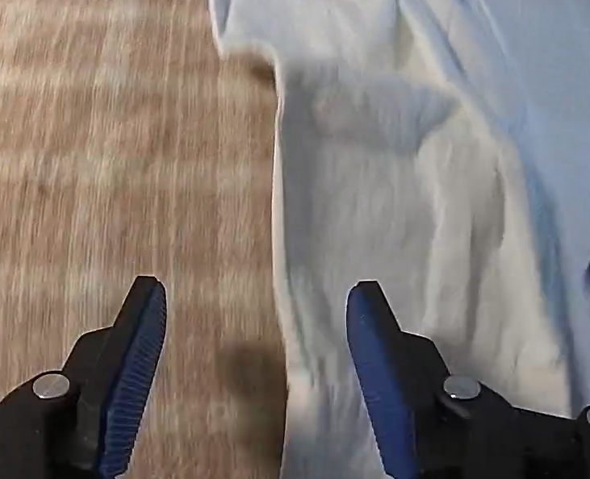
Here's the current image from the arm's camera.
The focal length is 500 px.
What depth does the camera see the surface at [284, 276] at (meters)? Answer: The surface at [284, 276] appears at a camera distance of 0.164 m.
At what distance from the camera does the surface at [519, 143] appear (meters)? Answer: The estimated depth of the surface at [519, 143] from the camera is 0.227 m.
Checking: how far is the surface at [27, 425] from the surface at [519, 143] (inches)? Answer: Between the surface at [27, 425] and the surface at [519, 143], the distance is 9.3 in.
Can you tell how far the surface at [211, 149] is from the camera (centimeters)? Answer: The surface at [211, 149] is at a depth of 18.6 cm.
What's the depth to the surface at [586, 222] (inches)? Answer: The distance between the lens and the surface at [586, 222] is 8.7 in.
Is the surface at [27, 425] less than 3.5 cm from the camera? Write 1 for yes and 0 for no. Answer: 0
